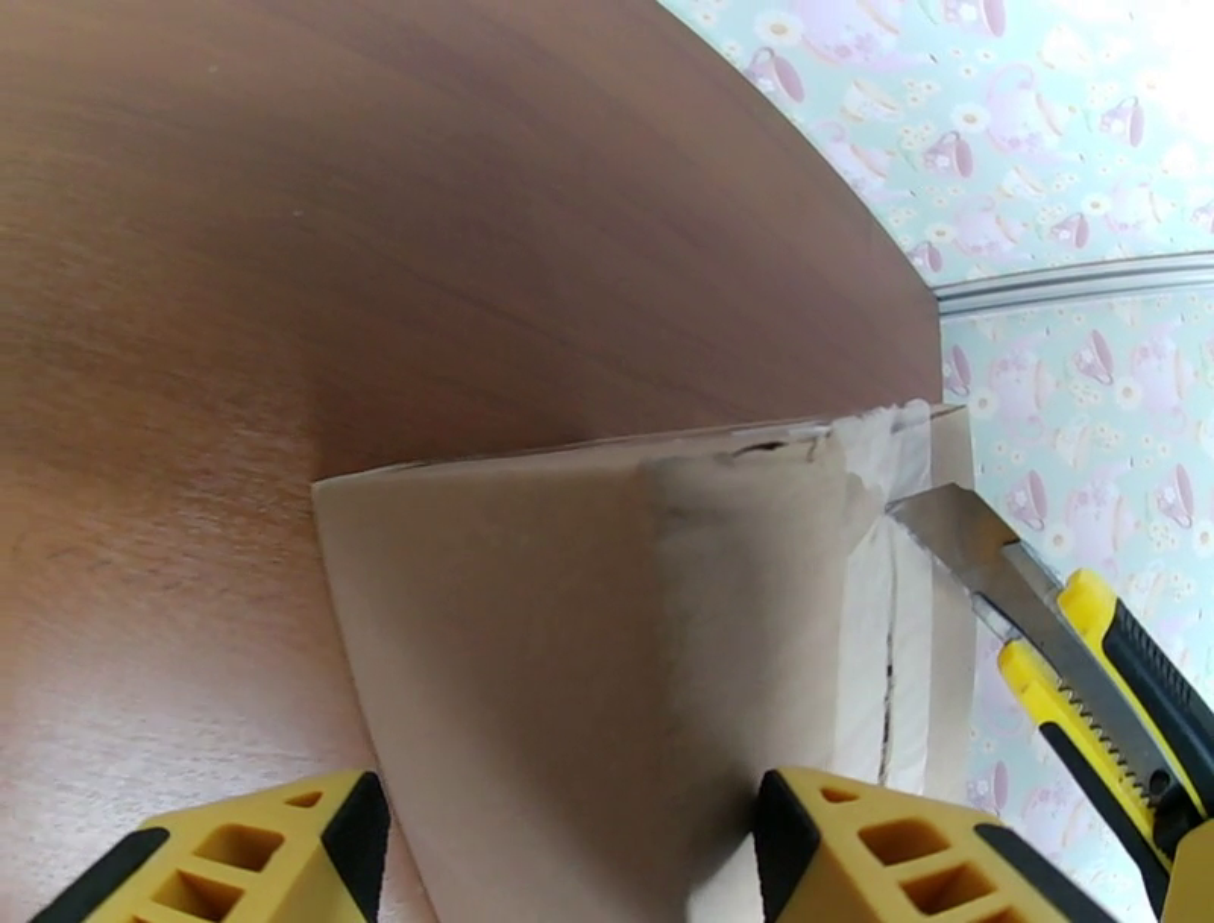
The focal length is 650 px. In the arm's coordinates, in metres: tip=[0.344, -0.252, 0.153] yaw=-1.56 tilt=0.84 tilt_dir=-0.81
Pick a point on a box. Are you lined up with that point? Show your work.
Box: pixel (600, 632)
Going straight down, the gripper lands at: (590, 790)
Offset right in the picture ~ -0.002 m
Offset up in the picture ~ 0.027 m
Picture right, in the arm's axes = (cos(yaw), sin(yaw)) = (cos(-1.56), sin(-1.56)) = (0.011, -1.000)
Picture up, in the arm's axes = (-sin(yaw), cos(yaw)) = (1.000, 0.011)
Move = offset right * picture right + offset up * picture up = -0.002 * (0.011, -1.000) + 0.027 * (1.000, 0.011) = (0.027, 0.002) m
New position = tip + move = (0.344, -0.252) + (0.027, 0.002) = (0.371, -0.250) m
Distance to move = sqrt(0.027**2 + 0.002**2) = 0.027 m
Lined up (within 0.02 m)? 0.027 >= 0.02, so no
